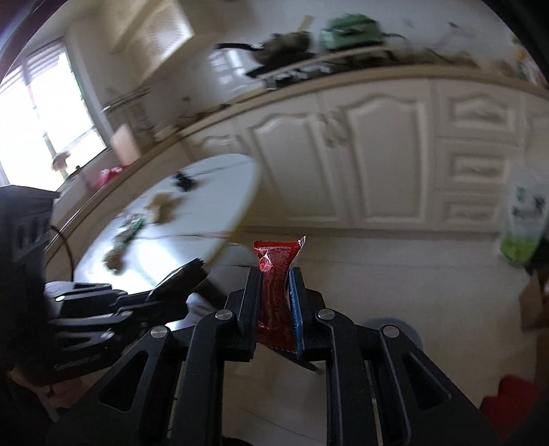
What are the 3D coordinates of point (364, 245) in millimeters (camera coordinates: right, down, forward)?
(452, 119, 969)

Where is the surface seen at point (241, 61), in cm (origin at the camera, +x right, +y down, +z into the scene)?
(-20.4, -102.0, 107.2)

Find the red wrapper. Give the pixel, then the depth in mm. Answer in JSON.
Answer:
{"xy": [276, 271], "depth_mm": 116}

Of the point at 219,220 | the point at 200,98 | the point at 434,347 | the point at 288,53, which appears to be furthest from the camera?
the point at 200,98

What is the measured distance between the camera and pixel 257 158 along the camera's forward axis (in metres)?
0.924

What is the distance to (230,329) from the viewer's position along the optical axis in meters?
0.074

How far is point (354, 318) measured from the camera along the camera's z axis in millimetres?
718

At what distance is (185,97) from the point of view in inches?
55.28

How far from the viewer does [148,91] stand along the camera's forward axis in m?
1.218

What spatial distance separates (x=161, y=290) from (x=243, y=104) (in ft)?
2.627

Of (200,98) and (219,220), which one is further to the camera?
(200,98)

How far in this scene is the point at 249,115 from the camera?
0.779 metres

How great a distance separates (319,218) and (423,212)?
1.630 ft

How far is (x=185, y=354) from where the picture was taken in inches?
2.57

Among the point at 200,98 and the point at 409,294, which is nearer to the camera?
the point at 409,294

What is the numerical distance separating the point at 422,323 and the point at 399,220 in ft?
1.482

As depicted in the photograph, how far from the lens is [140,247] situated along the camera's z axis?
11.41 inches

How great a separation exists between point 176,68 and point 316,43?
1.141 meters

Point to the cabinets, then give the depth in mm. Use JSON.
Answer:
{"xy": [377, 151], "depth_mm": 665}
